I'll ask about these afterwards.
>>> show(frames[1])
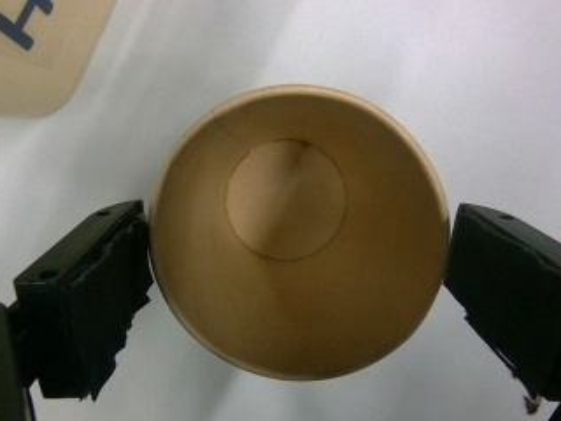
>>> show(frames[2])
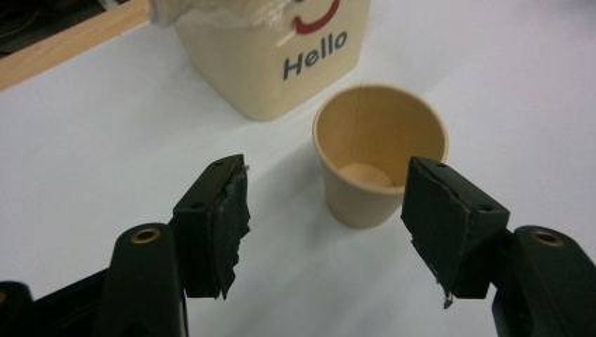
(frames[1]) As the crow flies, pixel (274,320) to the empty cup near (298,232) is 2.2 in.
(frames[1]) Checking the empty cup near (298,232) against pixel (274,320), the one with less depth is pixel (274,320).
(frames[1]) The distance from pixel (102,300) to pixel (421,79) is 6.0 in.
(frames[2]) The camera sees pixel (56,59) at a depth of 14.6 in.
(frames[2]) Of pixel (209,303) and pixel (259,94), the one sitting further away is pixel (259,94).
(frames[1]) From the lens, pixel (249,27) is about 6.3 in away.
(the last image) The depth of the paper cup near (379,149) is 8.8 in.
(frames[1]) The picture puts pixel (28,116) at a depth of 6.0 in.
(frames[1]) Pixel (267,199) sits 6.6 in from the camera.
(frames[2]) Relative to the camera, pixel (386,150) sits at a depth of 8.7 in.
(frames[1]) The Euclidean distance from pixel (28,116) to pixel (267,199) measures 4.1 in.
